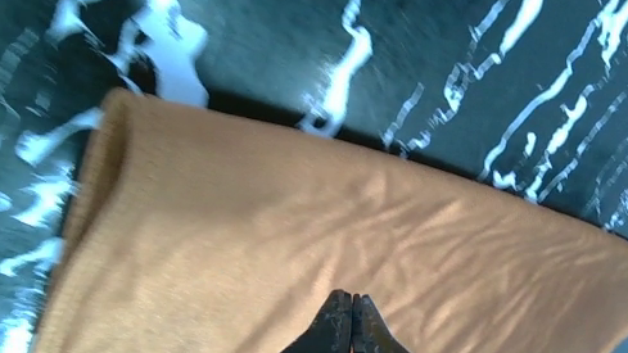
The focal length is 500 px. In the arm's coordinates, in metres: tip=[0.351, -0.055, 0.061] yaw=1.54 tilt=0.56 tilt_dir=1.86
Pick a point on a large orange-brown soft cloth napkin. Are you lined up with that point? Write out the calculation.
Large orange-brown soft cloth napkin: at (215, 226)
Going straight down, the gripper lands at: (285, 213)
Gap right in the image ≈ -0.026 m
Gap up in the image ≈ 0.003 m
Image right, in the arm's axes = (cos(yaw), sin(yaw)) = (cos(1.54), sin(1.54)) = (0.031, 1.000)
Image up, in the arm's axes = (-sin(yaw), cos(yaw)) = (-1.000, 0.031)
Move = gap right × image right + gap up × image up = -0.026 × (0.031, 1.000) + 0.003 × (-1.000, 0.031) = (-0.004, -0.026) m
Goal = tip + move = (0.351, -0.055) + (-0.004, -0.026) = (0.347, -0.081) m
Length of the move = √((-0.004)² + (-0.026)²) = 0.026 m
Lined up (within 0.02 m)? 0.026 ≥ 0.02, so no
